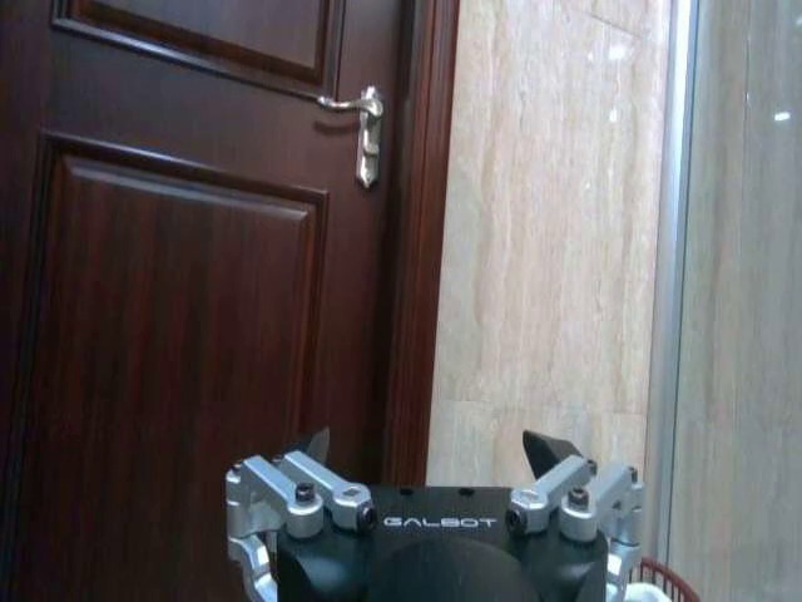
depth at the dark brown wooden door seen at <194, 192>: 67.8 cm
